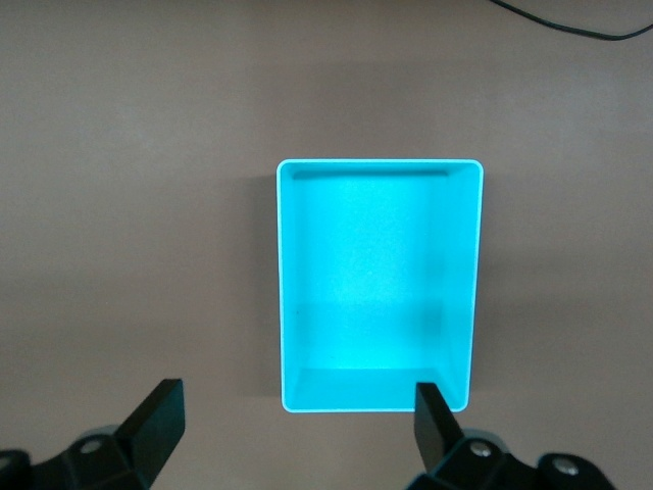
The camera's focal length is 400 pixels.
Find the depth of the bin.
About 58 centimeters from the camera.
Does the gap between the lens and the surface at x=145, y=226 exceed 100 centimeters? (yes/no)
No.
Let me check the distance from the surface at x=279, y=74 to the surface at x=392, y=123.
Roughly 17 centimeters.
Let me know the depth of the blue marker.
I can't answer that: there isn't a blue marker in the photo.
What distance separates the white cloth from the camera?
I can't find the white cloth in this picture.
